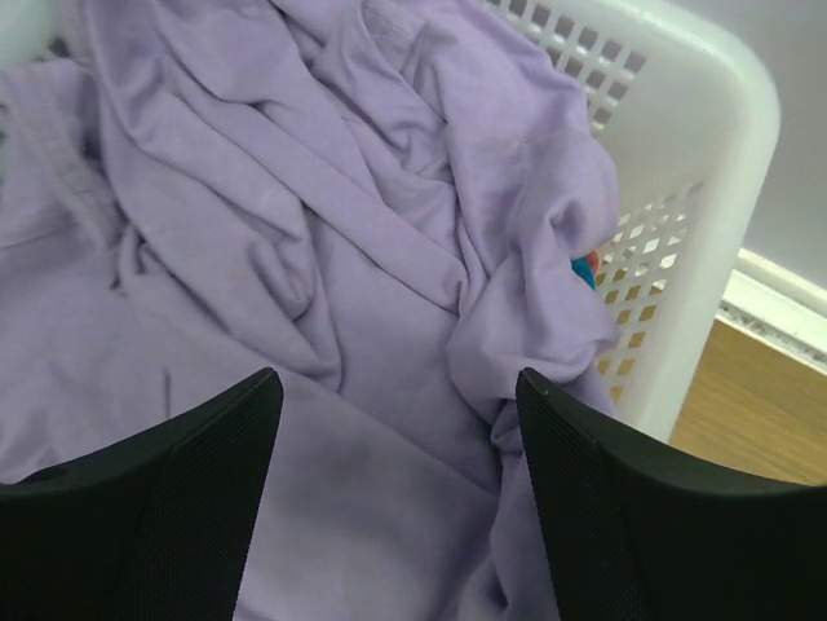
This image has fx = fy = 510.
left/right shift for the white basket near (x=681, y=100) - Right 10.8 cm.
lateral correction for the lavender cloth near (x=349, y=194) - Left.
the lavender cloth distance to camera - 19.2 cm.
